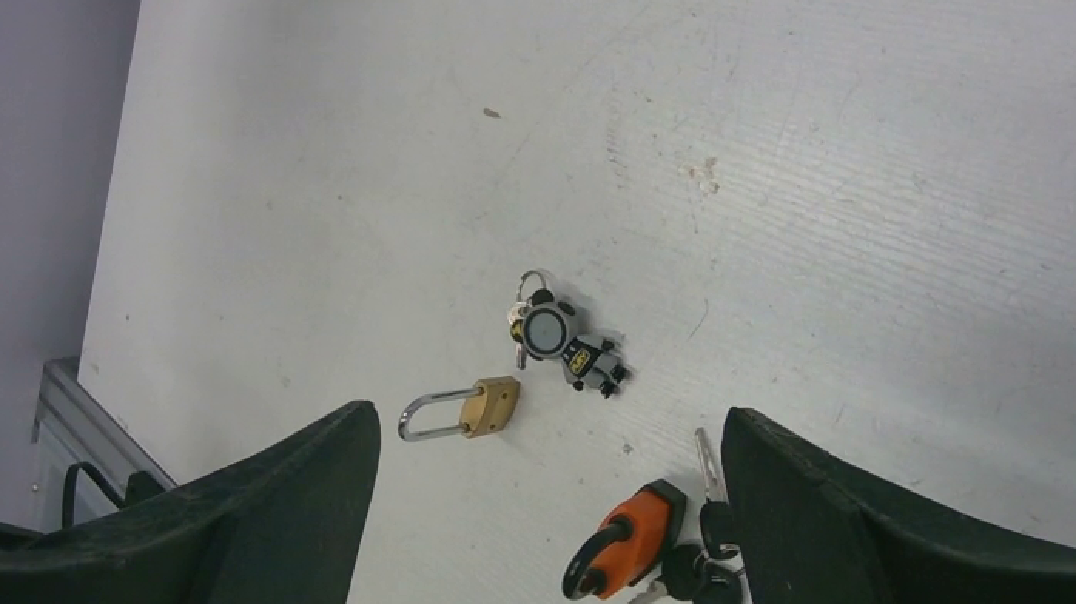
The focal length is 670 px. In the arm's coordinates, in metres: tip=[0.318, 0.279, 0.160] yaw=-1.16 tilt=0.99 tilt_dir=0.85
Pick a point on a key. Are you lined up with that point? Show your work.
Key: at (719, 598)
Going straight down, the gripper lands at: (755, 372)
Offset right in the picture ≈ -0.013 m
Offset up in the picture ≈ -0.097 m
Picture right, in the arm's axes = (cos(yaw), sin(yaw)) = (cos(-1.16), sin(-1.16)) = (0.399, -0.917)
Picture up, in the arm's axes = (-sin(yaw), cos(yaw)) = (0.917, 0.399)
Move = offset right · picture right + offset up · picture up = -0.013 · (0.399, -0.917) + (-0.097) · (0.917, 0.399) = (-0.094, -0.027) m
Target = tip + move = (0.318, 0.279) + (-0.094, -0.027) = (0.224, 0.252) m
Distance to move = √((-0.094)² + (-0.027)²) = 0.098 m
Lined up (within 0.02 m)? 0.098 ≥ 0.02, so no
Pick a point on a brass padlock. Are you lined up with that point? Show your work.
Brass padlock: at (487, 398)
Going straight down, the gripper lands at: (755, 372)
Offset right in the picture ≈ -0.123 m
Offset up in the picture ≈ -0.016 m
Picture right, in the arm's axes = (cos(yaw), sin(yaw)) = (cos(-1.16), sin(-1.16)) = (0.399, -0.917)
Picture up, in the arm's axes = (-sin(yaw), cos(yaw)) = (0.917, 0.399)
Move = offset right · picture right + offset up · picture up = -0.123 · (0.399, -0.917) + (-0.016) · (0.917, 0.399) = (-0.064, 0.106) m
Target = tip + move = (0.318, 0.279) + (-0.064, 0.106) = (0.254, 0.385) m
Distance to move = √((-0.064)² + 0.106²) = 0.124 m
Lined up (within 0.02 m)? 0.124 ≥ 0.02, so no
